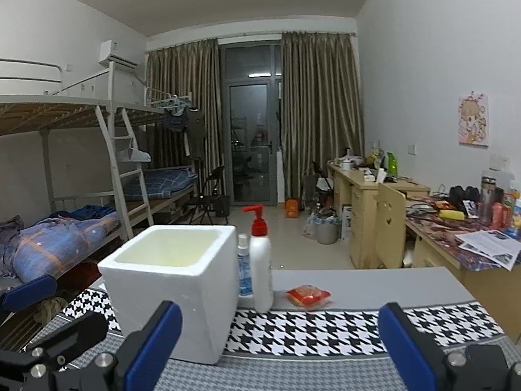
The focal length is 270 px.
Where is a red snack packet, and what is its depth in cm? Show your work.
Location: (306, 296)
Endpoints: (288, 290), (324, 302)
Size in the image = √((324 - 288)² + (302 - 290)²) = 38 px
Actual size ≈ 7.6 cm
Depth = focal length × actual size / size in the image = 270 × 7.6 / 38 = 54.0 cm
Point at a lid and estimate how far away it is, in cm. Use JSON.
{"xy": [258, 228], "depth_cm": 45.1}
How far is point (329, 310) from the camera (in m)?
0.48
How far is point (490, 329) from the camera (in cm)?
36.1
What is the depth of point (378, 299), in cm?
50.5
